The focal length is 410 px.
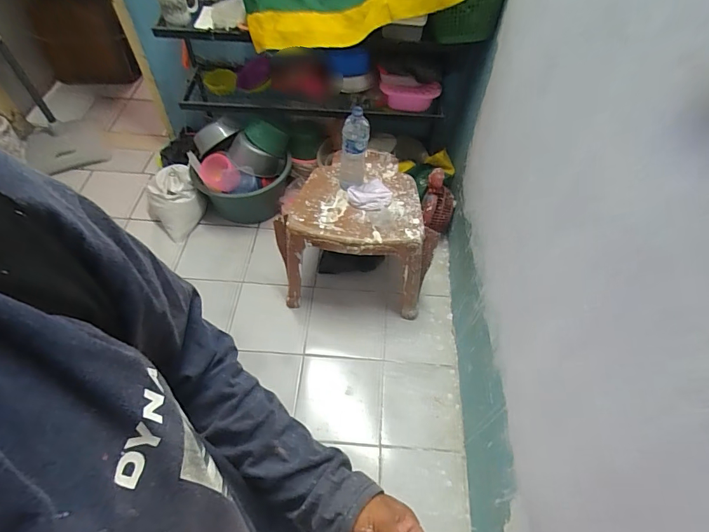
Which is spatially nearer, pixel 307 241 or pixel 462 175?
pixel 307 241

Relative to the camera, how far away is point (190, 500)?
8.82 inches

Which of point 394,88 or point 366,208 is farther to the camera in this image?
point 394,88

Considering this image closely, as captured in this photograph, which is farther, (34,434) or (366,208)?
(366,208)

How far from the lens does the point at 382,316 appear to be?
1666 millimetres

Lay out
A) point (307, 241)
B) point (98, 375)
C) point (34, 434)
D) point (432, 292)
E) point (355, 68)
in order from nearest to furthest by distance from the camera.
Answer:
point (34, 434)
point (98, 375)
point (307, 241)
point (355, 68)
point (432, 292)

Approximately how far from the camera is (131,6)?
5.558 feet

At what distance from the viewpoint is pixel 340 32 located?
142.7cm

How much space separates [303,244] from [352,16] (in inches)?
32.01

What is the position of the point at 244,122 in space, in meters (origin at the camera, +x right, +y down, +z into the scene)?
(-0.479, -0.628, 1.800)

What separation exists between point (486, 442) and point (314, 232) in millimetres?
821

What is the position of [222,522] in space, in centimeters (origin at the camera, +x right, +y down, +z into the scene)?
(-8.0, 15.7, 25.2)

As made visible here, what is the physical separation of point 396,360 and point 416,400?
171 millimetres

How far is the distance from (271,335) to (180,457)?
1460 millimetres

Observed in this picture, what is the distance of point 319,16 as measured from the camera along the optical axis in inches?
54.91

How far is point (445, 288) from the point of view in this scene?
70.87 inches

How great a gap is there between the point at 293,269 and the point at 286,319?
252mm

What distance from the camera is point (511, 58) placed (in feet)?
4.632

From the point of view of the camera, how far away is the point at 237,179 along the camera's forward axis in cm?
181.3

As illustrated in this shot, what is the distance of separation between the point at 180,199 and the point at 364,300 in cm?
94.1

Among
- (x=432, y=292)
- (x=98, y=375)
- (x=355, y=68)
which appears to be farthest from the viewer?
(x=432, y=292)

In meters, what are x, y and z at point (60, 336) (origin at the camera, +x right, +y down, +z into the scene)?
(-0.135, 0.032, 0.190)

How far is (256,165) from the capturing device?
6.044 feet
